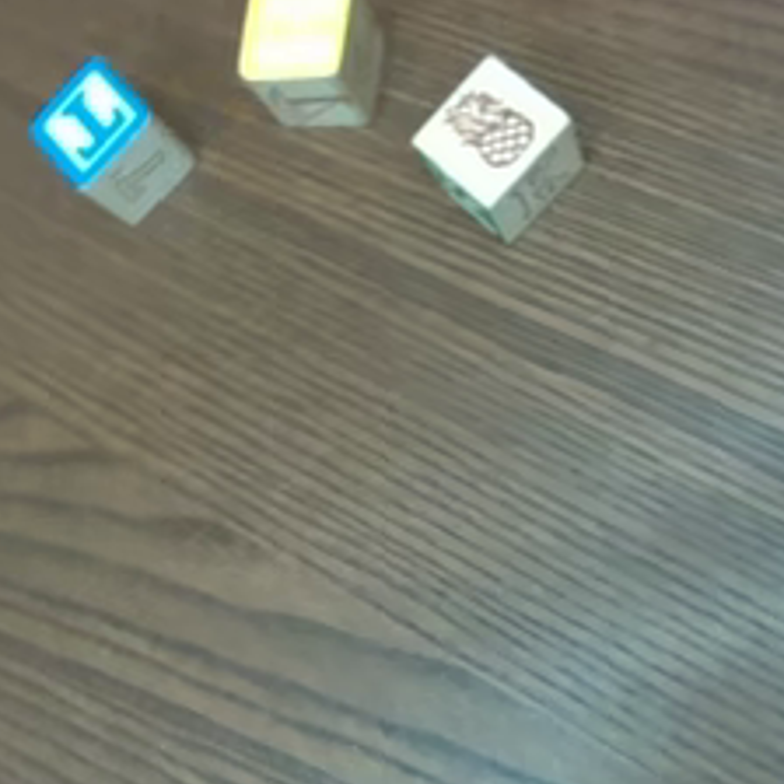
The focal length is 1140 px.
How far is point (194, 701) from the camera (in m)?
0.33
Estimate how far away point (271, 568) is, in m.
0.32
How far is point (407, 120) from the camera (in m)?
0.33
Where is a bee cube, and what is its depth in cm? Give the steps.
Pixel: (309, 61)
Edges: (243, 49), (383, 49)
Size in pixels = 383 - 243 = 140 px
Real size ≈ 4.0 cm
Depth = focal length * real size / size in pixels = 1140 * 4.0 / 140 = 32.6 cm
